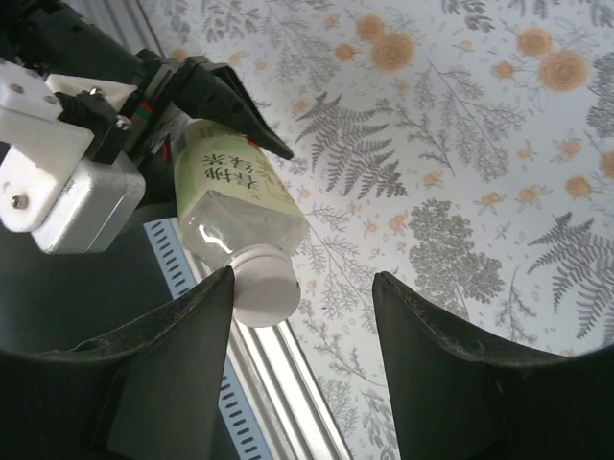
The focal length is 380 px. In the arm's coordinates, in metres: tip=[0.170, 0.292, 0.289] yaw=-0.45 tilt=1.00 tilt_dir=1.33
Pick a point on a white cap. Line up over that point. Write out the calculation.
White cap: pixel (266, 287)
Spot straight below the gripper: (386, 269)
Gap right in the picture ≈ -0.016 m
Gap up in the picture ≈ -0.004 m
Picture right, in the arm's axes = (cos(yaw), sin(yaw)) = (cos(-0.45), sin(-0.45)) = (0.900, -0.435)
Picture up, in the arm's axes = (-sin(yaw), cos(yaw)) = (0.435, 0.900)
Move = gap right * picture right + gap up * picture up = -0.016 * (0.900, -0.435) + (-0.004) * (0.435, 0.900) = (-0.016, 0.003) m
New position = tip + move = (0.170, 0.292) + (-0.016, 0.003) = (0.154, 0.295) m
Distance to move = sqrt((-0.016)^2 + 0.003^2) = 0.016 m
Lined up already (within 0.02 m)? 0.016 < 0.02, so yes
